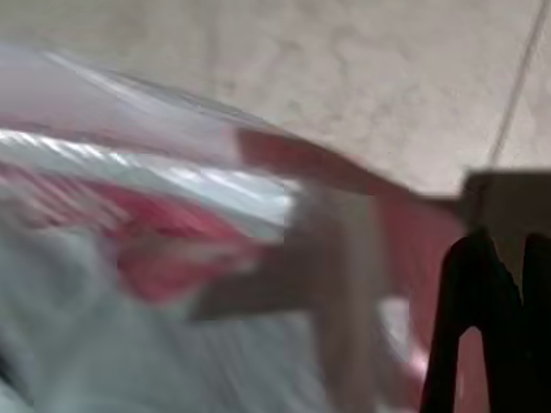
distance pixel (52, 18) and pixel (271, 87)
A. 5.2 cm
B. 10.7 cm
B
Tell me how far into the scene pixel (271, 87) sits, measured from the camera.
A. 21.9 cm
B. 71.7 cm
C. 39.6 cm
C
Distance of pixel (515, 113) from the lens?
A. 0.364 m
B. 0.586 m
A
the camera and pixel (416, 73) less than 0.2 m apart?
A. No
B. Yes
A
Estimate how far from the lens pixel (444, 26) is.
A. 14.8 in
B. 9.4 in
A
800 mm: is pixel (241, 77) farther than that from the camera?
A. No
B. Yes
A
